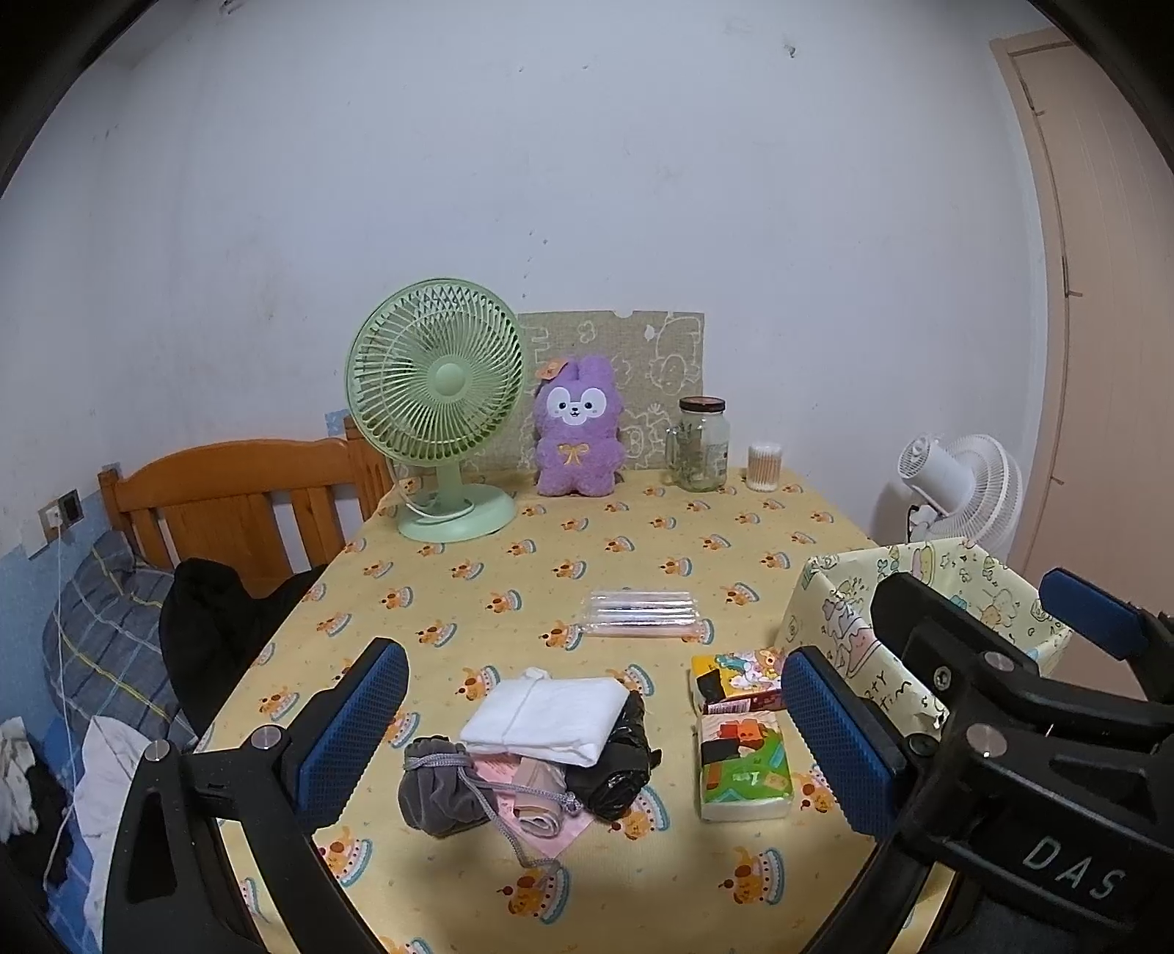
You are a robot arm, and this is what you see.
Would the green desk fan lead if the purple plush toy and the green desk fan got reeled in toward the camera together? yes
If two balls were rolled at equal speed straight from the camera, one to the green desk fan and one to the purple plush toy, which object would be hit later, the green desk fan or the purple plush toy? the purple plush toy
